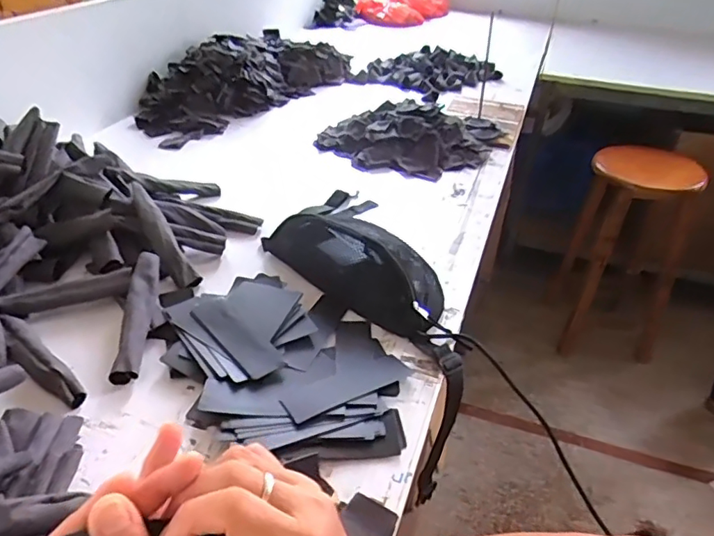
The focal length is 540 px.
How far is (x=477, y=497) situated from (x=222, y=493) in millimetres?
1181

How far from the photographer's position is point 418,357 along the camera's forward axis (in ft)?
2.134

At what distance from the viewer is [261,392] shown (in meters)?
0.584

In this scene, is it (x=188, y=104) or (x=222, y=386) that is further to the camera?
(x=188, y=104)

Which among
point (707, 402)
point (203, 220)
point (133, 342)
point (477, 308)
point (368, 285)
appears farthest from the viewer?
point (477, 308)

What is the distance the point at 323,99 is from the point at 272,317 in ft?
3.127

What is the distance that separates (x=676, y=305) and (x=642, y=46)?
113.9 cm

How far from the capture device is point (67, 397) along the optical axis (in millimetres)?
572

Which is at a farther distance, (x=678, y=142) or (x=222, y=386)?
(x=678, y=142)

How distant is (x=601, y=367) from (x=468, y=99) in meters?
0.898

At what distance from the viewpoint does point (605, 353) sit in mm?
1657

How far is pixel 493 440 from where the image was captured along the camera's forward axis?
1.466 metres

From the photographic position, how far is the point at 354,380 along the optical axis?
606 millimetres

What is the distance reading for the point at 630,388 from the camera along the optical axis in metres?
1.622

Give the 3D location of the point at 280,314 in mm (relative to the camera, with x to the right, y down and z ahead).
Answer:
(-96, 58, 680)

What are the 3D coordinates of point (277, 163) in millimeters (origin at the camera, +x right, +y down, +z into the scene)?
(-169, -221, 1155)

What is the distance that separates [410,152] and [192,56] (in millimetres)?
663

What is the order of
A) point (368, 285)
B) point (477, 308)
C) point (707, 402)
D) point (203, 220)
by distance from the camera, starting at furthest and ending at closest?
point (477, 308) > point (707, 402) > point (203, 220) > point (368, 285)

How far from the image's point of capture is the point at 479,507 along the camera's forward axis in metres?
1.279

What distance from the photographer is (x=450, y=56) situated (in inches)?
65.74

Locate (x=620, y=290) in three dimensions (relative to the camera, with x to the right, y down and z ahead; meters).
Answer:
(0.847, 0.073, 1.739)

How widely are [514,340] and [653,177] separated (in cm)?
97.4

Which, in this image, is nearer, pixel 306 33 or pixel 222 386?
pixel 222 386
